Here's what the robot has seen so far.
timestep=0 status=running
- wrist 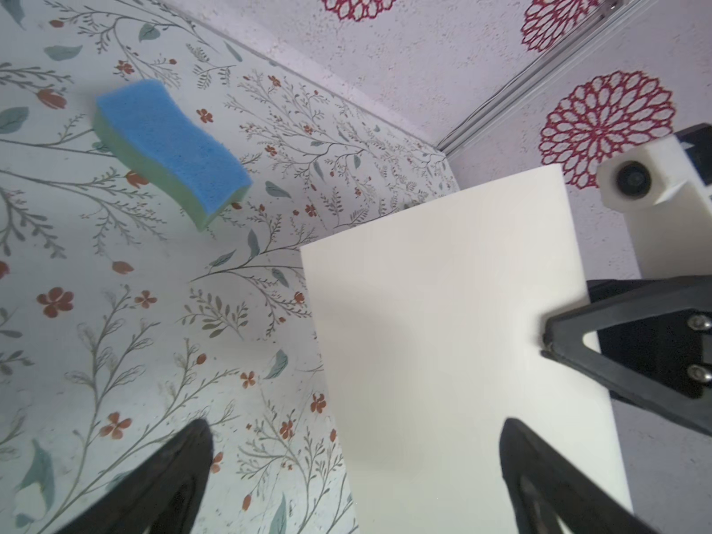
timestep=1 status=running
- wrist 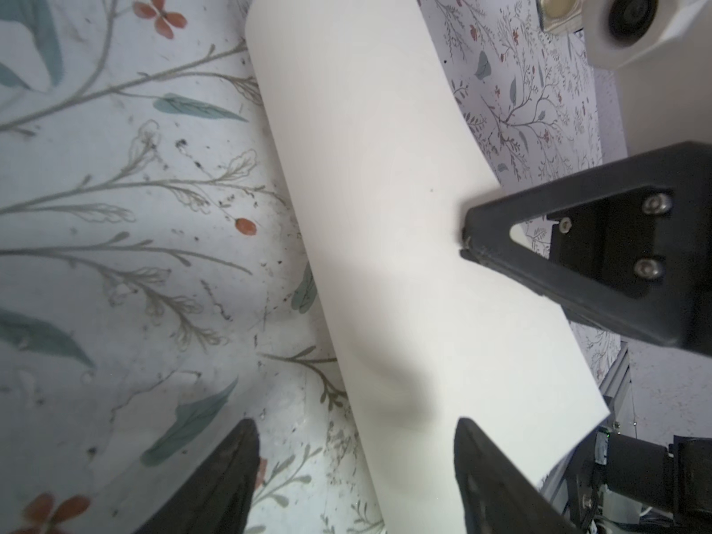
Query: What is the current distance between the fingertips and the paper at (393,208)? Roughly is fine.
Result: about 7 centimetres
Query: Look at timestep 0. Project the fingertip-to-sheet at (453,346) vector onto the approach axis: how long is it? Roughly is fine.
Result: about 5 centimetres
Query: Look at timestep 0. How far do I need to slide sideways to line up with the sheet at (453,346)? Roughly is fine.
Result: right by 5 centimetres
